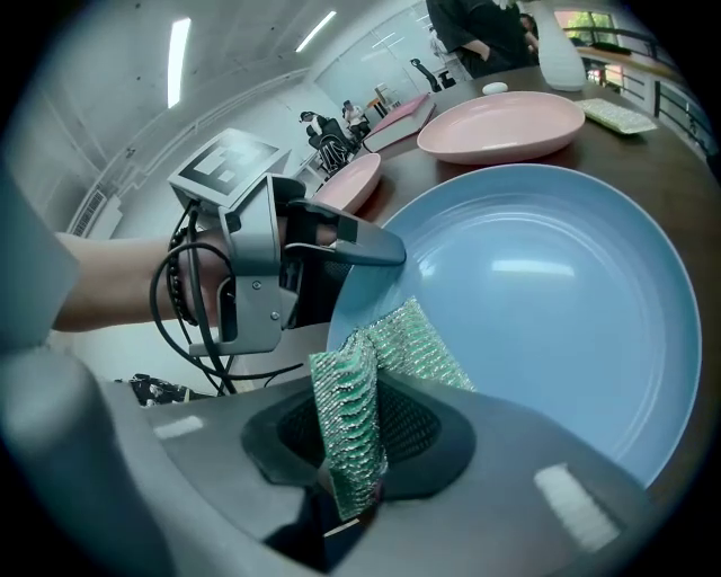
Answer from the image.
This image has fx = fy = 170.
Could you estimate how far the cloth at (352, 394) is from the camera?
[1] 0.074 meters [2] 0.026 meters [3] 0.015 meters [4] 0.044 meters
1
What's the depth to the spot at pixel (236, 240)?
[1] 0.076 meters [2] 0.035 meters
1
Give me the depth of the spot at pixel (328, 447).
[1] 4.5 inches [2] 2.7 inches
2
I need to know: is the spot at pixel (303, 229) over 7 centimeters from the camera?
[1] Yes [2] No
1
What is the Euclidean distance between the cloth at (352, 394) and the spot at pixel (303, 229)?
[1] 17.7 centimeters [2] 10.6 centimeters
2
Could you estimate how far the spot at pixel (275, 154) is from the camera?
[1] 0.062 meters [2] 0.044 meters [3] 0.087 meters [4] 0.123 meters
3
